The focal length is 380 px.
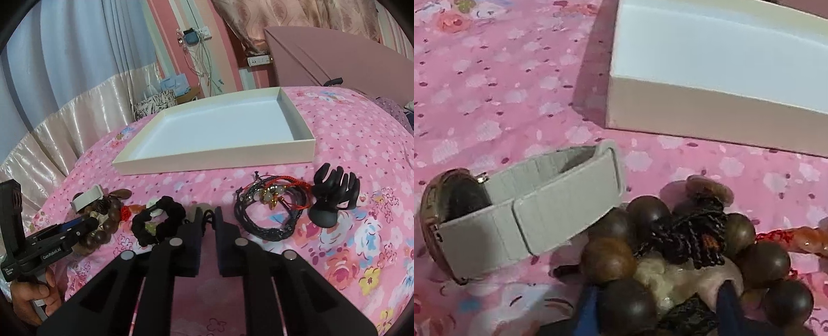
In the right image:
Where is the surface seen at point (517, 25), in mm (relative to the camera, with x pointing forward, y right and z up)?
(319, -96, 131)

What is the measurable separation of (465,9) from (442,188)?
0.275 m

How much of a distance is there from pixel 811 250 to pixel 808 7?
102.9 cm

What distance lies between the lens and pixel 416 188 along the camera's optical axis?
0.166 m

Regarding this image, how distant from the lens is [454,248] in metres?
0.113

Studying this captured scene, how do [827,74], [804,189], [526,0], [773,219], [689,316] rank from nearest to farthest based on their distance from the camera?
[689,316], [773,219], [804,189], [827,74], [526,0]

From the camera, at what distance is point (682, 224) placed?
13.7cm

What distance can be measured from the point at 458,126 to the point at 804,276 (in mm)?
197

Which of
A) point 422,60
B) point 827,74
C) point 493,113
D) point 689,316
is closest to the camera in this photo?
point 689,316

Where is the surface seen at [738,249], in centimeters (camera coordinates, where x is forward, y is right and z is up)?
(13.9, 4.5, -3.1)

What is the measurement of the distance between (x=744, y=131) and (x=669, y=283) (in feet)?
0.395

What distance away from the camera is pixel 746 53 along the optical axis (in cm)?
32.6

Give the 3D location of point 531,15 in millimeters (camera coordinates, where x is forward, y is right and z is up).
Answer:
(340, -89, 150)

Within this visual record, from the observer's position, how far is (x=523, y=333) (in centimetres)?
12.0

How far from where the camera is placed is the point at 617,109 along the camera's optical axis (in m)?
0.205

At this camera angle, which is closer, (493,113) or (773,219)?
(773,219)

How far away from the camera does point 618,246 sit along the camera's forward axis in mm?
124

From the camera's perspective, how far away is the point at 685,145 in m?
0.211

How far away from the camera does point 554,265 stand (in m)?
0.145

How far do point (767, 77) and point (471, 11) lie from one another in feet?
0.935

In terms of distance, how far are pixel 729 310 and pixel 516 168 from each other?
9.6 cm

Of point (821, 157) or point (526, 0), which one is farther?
point (526, 0)
